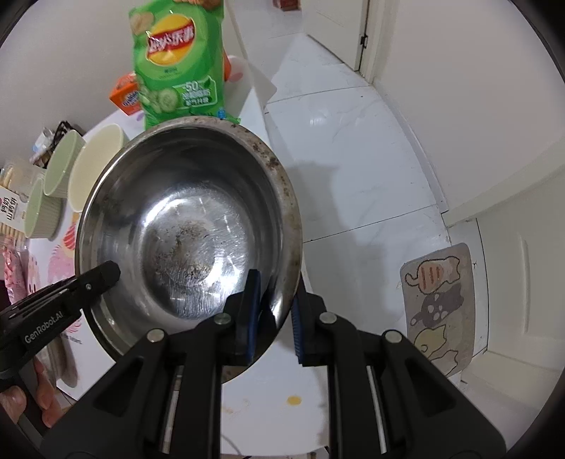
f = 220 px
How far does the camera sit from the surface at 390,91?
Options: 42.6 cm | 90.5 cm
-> 90.5 cm
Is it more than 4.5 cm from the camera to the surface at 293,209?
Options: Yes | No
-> Yes
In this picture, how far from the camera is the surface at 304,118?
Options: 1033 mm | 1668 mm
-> 1033 mm
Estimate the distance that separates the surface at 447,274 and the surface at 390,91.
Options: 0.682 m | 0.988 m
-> 0.988 m
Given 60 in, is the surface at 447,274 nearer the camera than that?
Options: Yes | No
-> Yes
